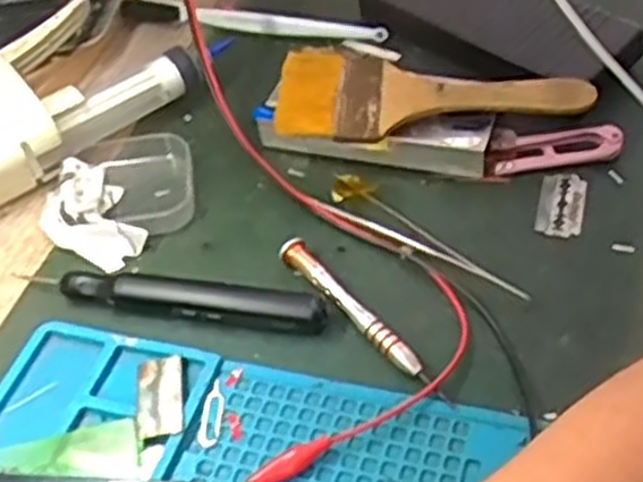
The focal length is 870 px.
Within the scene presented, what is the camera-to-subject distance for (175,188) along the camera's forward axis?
474 mm

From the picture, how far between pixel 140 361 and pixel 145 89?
0.549 ft

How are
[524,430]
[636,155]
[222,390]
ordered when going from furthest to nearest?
[636,155], [222,390], [524,430]

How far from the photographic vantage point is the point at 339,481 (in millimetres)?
346

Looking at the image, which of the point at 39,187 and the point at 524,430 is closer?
the point at 524,430

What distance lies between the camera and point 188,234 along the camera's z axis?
0.454m

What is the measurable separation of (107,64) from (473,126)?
24.6 centimetres

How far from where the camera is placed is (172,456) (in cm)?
36.1

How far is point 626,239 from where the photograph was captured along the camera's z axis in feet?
1.360

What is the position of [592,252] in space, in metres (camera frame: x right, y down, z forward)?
(0.132, 0.006, 0.413)

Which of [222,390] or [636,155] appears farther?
[636,155]

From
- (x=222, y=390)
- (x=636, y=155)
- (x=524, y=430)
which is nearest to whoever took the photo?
(x=524, y=430)

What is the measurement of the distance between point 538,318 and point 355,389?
0.089 meters

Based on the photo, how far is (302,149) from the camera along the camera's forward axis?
0.480 metres

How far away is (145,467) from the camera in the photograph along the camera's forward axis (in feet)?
1.187

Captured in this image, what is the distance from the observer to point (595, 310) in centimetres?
38.6

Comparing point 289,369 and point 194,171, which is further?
point 194,171

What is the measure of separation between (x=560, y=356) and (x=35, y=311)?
0.795ft

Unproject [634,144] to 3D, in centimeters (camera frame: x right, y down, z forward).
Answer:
(16.1, -5.0, 43.7)

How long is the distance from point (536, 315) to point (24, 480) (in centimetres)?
22.3

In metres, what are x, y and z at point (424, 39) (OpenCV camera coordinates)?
(0.062, -0.122, 0.523)

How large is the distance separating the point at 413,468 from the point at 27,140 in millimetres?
253

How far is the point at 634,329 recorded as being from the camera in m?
0.376
